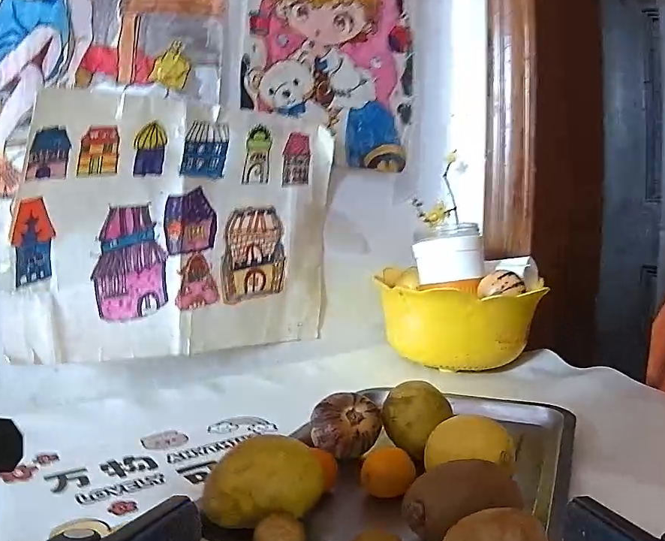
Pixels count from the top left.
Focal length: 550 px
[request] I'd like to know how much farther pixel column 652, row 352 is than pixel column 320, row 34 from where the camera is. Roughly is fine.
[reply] 13 cm
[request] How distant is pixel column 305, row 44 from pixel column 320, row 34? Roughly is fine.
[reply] 3 cm
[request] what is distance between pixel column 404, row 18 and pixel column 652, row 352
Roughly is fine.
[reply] 62 cm
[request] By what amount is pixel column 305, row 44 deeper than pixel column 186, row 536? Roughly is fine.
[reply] 52 cm
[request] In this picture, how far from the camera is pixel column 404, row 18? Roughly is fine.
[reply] 72 cm
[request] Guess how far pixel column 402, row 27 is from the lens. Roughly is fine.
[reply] 72 cm
